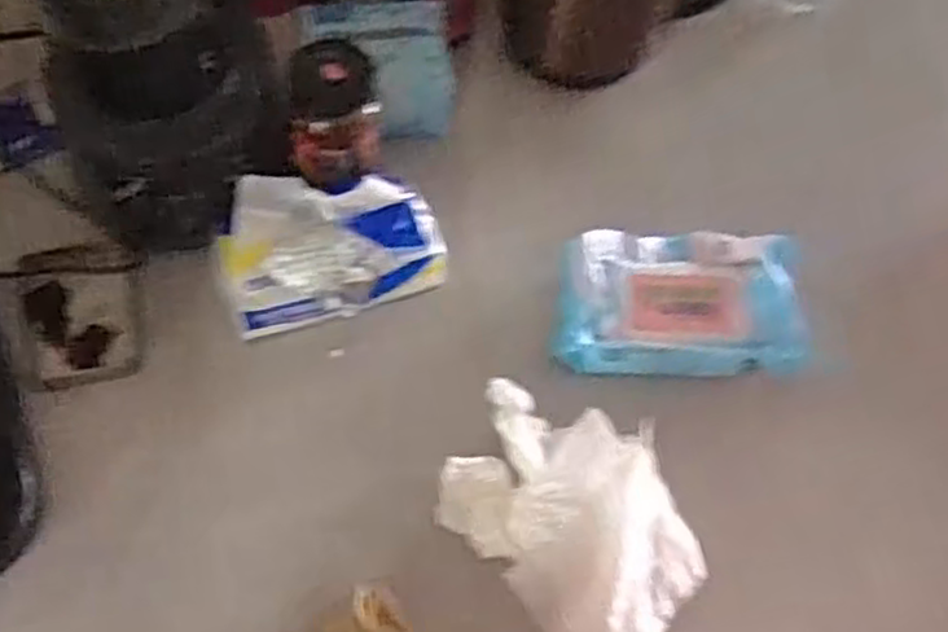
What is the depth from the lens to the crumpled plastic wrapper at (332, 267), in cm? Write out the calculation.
Edge pixels: (217, 257), (447, 257)
Actual size across the view ≈ 17.2 cm
Size in pixels = 447 − 217 = 230 px
Focal length ≈ 920 px
Distance from the camera = focal length × actual size / size in pixels = 920 × 17.2 / 230 = 68.8 cm
